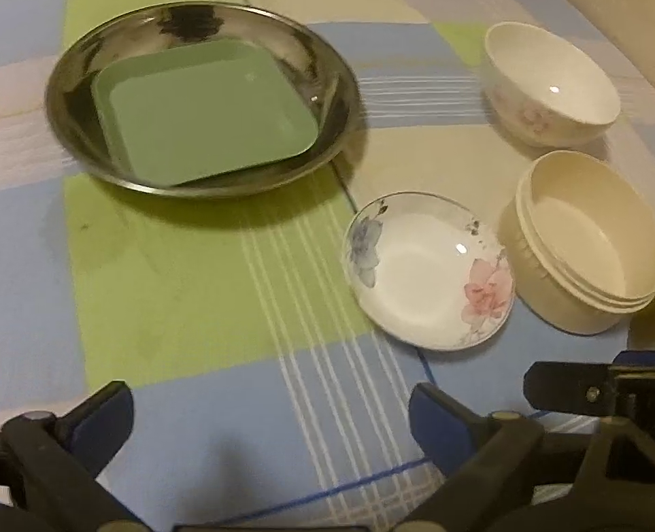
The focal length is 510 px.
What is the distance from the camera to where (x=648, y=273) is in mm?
293

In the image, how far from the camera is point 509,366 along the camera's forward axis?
0.278m

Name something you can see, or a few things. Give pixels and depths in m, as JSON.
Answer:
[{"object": "green square plate", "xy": [204, 121], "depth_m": 0.329}]

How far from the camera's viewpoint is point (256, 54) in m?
0.368

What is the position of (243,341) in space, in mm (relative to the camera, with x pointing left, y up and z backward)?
(43, -39, -257)

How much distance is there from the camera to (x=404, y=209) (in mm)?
302

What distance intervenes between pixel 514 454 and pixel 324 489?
163 millimetres

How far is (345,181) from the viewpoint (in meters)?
0.327

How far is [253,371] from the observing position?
0.250 metres

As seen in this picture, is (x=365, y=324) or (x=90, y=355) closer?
(x=90, y=355)

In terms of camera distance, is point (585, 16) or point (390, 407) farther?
point (585, 16)

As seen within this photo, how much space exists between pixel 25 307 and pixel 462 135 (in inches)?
12.73

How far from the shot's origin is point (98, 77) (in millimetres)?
322

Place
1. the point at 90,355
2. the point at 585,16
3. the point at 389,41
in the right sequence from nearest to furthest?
the point at 90,355
the point at 389,41
the point at 585,16

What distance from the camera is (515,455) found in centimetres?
8.2

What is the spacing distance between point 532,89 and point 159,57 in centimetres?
30.2

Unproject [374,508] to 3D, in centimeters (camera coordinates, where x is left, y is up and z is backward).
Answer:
(-2.5, -11.6, -22.4)

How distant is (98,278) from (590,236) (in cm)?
33.5
